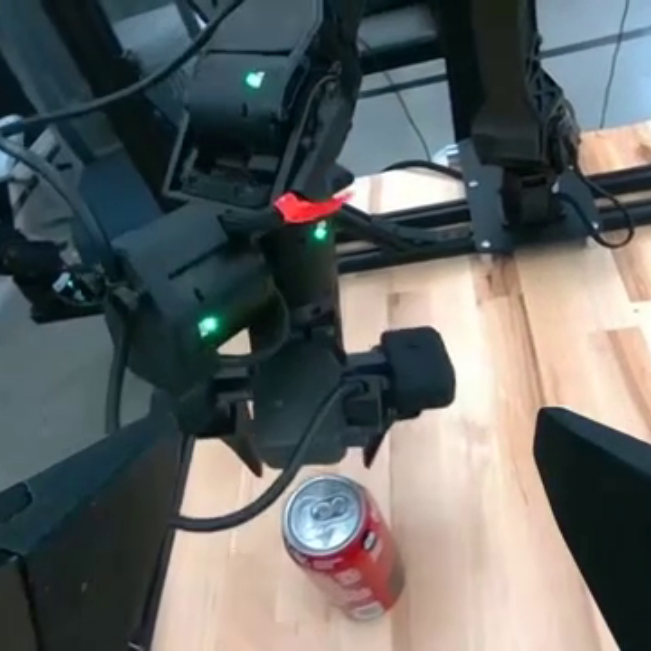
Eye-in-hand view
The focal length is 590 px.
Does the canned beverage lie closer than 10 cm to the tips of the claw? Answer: no
